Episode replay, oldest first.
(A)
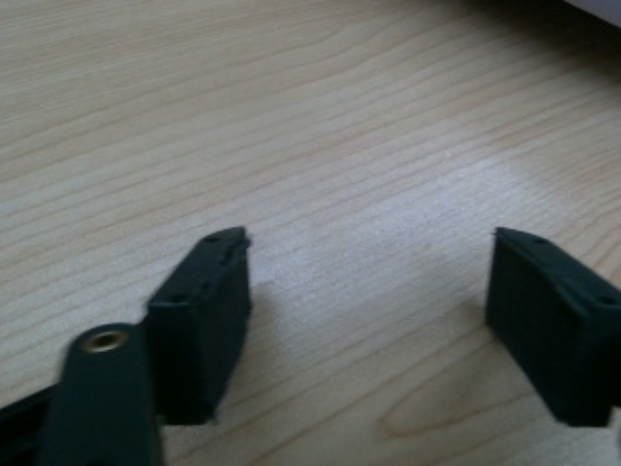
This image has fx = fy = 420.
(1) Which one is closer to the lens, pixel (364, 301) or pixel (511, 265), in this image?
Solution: pixel (511, 265)
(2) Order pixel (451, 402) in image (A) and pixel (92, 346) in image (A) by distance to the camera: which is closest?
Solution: pixel (92, 346) in image (A)
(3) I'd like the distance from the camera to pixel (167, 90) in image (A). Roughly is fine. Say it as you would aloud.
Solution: fifteen centimetres
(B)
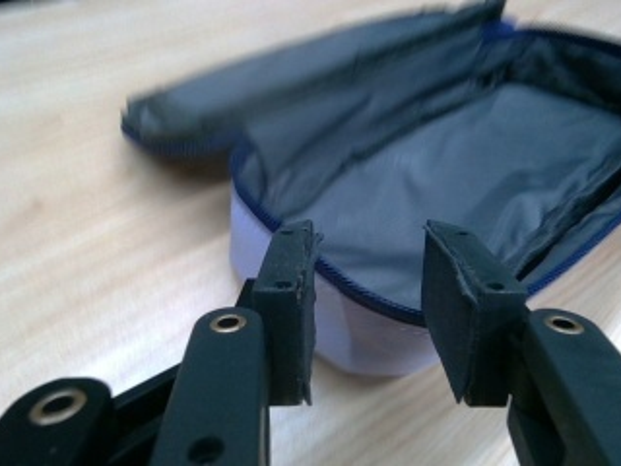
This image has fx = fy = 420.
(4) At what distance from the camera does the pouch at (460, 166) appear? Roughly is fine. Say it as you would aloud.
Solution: twenty-one centimetres
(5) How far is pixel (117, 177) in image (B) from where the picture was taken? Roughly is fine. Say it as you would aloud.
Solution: twenty-one centimetres
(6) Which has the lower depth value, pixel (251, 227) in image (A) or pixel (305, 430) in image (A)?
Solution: pixel (305, 430) in image (A)
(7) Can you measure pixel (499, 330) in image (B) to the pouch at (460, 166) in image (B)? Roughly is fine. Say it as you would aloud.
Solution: fifteen centimetres
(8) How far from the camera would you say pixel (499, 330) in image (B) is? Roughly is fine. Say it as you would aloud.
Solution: seven centimetres
